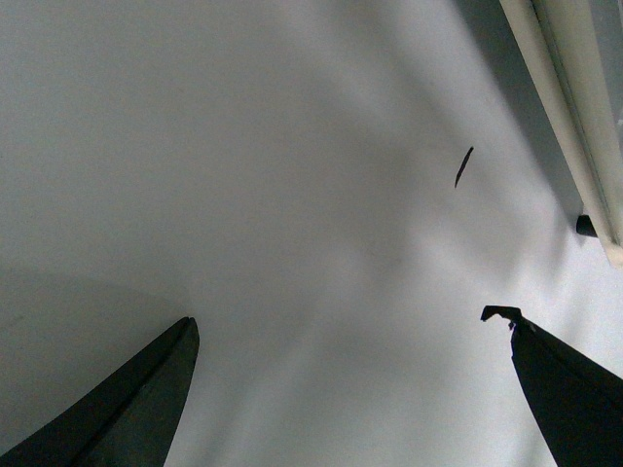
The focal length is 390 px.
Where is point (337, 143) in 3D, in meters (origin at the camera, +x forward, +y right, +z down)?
(0.128, 0.009, -0.032)

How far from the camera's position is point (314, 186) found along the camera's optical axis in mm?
125

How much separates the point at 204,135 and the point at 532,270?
24.2cm

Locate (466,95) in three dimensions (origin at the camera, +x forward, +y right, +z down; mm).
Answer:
(173, 70, -64)

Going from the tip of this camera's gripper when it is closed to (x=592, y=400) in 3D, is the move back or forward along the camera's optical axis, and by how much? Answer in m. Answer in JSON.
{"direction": "back", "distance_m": 0.029}

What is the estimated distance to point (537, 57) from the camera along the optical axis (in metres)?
0.134

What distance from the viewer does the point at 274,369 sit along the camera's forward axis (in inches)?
4.82

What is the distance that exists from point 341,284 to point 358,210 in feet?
0.089

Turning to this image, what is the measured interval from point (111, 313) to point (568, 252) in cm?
32.8

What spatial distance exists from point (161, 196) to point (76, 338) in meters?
0.037

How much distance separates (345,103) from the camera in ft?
0.420

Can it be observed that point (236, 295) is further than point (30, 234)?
Yes

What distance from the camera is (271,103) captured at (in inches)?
4.35

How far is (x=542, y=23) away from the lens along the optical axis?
127 millimetres

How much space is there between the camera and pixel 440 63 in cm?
15.8

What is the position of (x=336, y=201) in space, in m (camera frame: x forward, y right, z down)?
(0.131, 0.008, -0.013)

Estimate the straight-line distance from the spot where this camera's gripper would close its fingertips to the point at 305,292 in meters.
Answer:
0.028

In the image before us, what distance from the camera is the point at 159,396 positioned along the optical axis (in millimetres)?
79

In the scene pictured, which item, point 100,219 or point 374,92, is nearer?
point 100,219

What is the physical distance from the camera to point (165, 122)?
93mm

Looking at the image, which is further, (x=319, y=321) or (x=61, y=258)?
(x=319, y=321)

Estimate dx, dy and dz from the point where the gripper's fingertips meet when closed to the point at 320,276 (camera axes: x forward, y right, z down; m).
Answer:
(0.029, -0.006, -0.009)

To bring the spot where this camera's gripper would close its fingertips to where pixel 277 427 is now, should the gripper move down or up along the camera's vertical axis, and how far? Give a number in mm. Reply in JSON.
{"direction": "down", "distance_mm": 40}

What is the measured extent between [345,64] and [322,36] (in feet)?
0.039

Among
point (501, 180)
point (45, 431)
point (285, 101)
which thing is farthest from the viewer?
point (501, 180)

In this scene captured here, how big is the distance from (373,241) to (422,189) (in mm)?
36

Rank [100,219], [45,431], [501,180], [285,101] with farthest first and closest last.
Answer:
1. [501,180]
2. [285,101]
3. [100,219]
4. [45,431]
